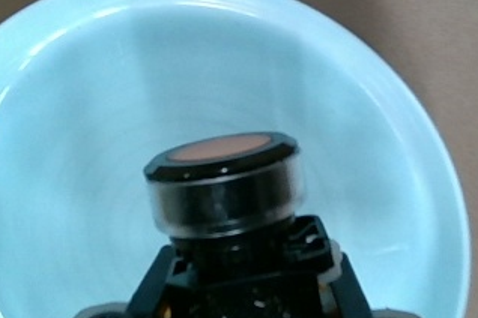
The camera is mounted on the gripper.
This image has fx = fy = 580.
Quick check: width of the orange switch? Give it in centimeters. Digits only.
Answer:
3.4
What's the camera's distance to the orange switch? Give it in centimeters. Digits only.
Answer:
12.5
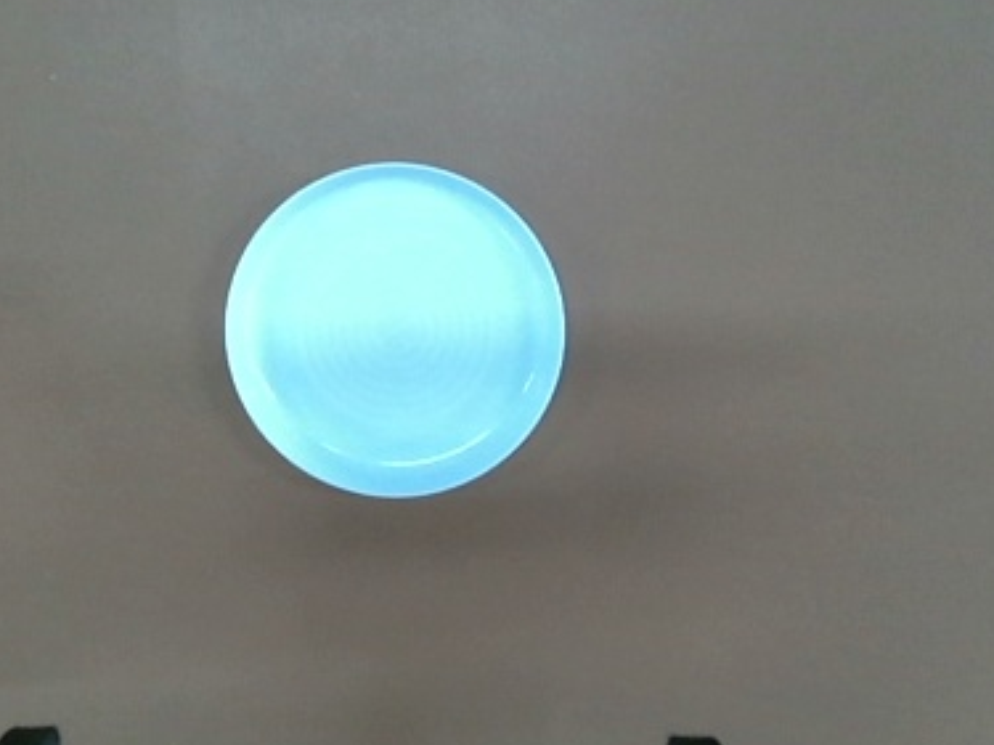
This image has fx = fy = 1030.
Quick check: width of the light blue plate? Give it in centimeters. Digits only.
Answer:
18.6
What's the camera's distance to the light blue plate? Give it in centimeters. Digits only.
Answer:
57.2
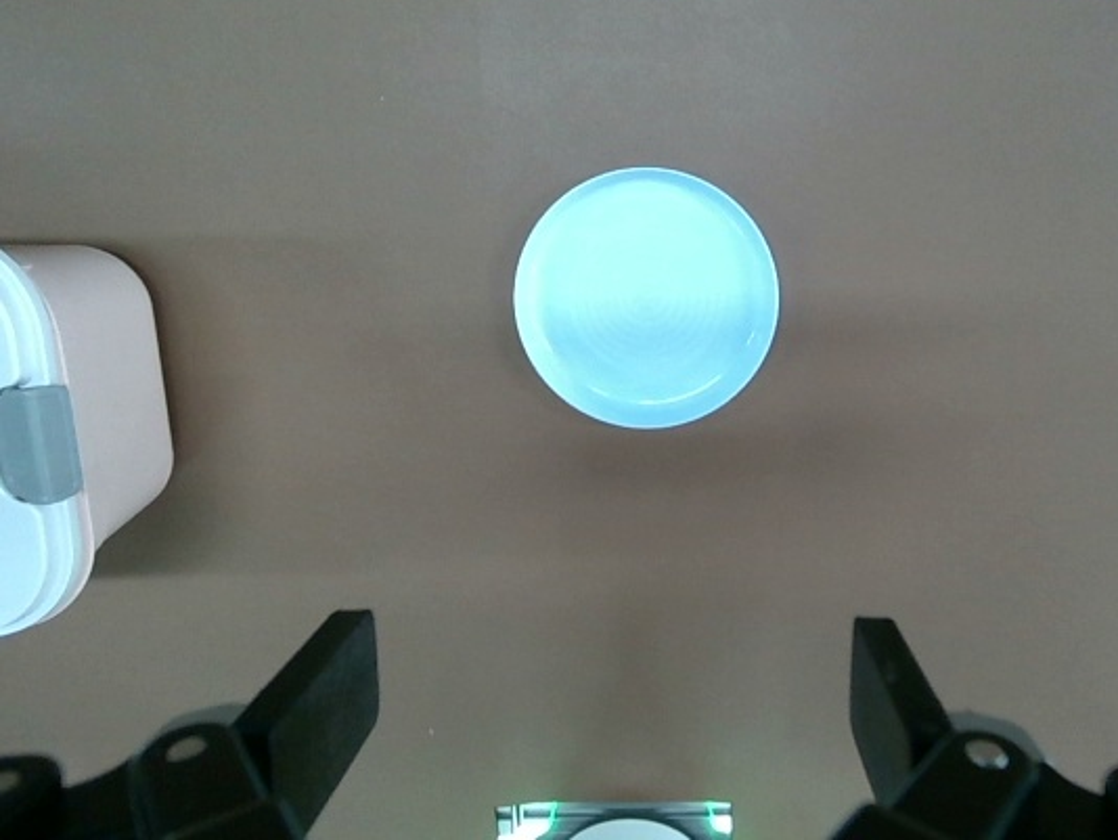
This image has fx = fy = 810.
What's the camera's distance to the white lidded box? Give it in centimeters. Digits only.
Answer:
44.3
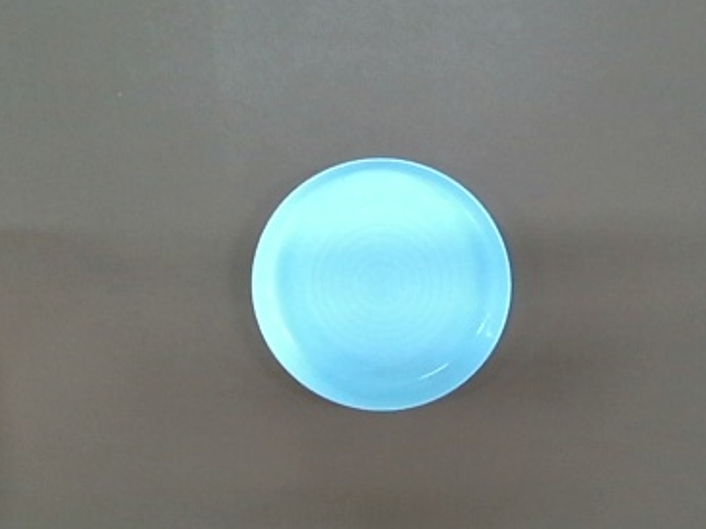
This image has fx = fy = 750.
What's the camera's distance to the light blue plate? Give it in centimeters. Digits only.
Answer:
54.5
